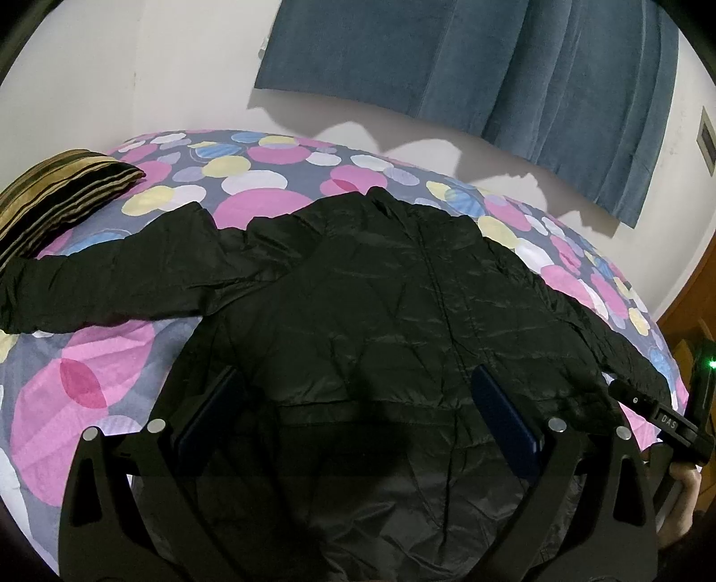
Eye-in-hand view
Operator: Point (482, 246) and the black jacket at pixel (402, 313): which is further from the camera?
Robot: point (482, 246)
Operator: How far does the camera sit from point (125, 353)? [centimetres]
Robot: 17.7 cm
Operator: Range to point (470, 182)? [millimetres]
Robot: 799 mm
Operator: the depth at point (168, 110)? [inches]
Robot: 24.1 in
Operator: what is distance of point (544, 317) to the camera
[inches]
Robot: 13.4 in
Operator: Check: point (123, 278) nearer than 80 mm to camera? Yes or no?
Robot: no
